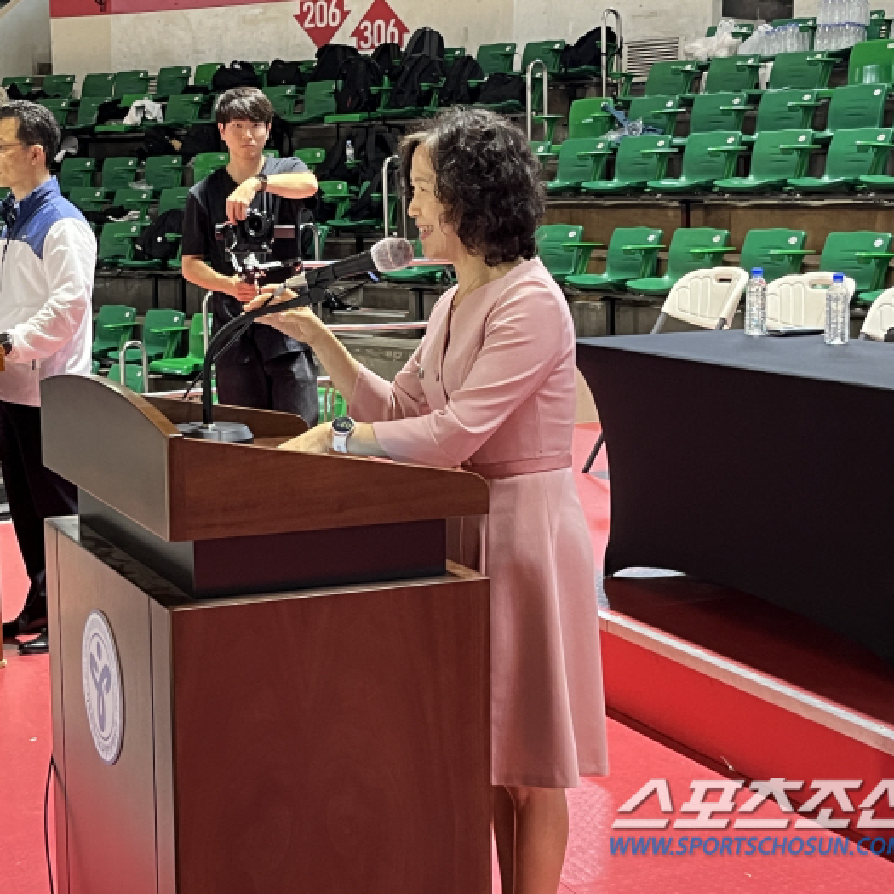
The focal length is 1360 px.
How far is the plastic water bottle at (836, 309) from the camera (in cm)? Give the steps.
Endpoints: (840, 272), (835, 344)
Real span ~ 16.8 cm
Span in pixels = sqrt((840 - 835)**2 + (344 - 272)**2) = 72 px
Depth = focal length * real span / span in pixels = 1360 * 16.8 / 72 = 317.3 cm
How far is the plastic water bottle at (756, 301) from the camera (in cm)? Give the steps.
Endpoints: (755, 267), (755, 336)
Real span ~ 19.1 cm
Span in pixels = 336 - 267 = 69 px
Depth = focal length * real span / span in pixels = 1360 * 19.1 / 69 = 376.5 cm
